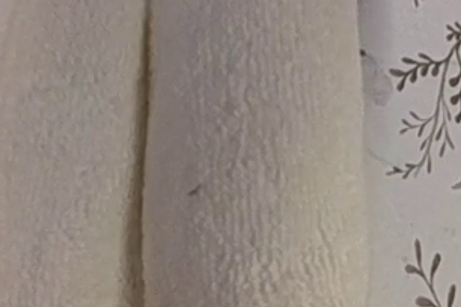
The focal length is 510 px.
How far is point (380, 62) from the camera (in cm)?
17.1
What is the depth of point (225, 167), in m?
0.094
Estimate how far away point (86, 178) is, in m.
0.099
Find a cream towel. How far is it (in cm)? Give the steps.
Position in the image: (253, 200)
Edge pixels: (143, 221), (364, 213)
Apparent span = √((364 − 143)² + (221 − 213)²) = 221 px
True span ≈ 4.3 cm
Distance from the camera = focal length × true span ÷ apparent span = 510 × 4.3 ÷ 221 = 9.9 cm
